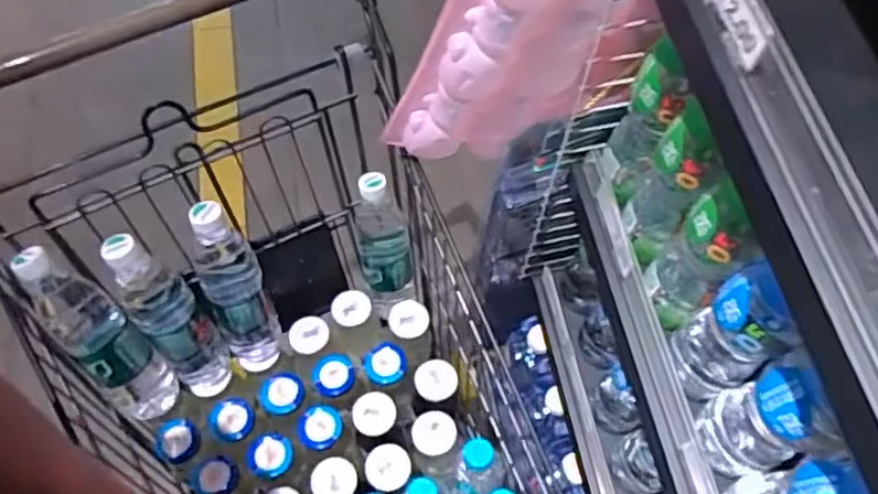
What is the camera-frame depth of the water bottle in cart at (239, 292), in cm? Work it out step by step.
Edge pixels: (203, 201), (262, 363)
Physical size across the line of sight ≈ 18.8 cm
Size in the image = √((262 − 203)² + (363 − 201)²) = 172 px
Focal length ≈ 700 px
Depth = focal length × physical size / size in the image = 700 × 18.8 / 172 = 76.5 cm
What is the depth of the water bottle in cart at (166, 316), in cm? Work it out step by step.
Edge pixels: (107, 237), (227, 386)
Physical size across the line of sight ≈ 20.2 cm
Size in the image = √((227 − 107)² + (386 − 237)²) = 191 px
Depth = focal length × physical size / size in the image = 700 × 20.2 / 191 = 74.0 cm
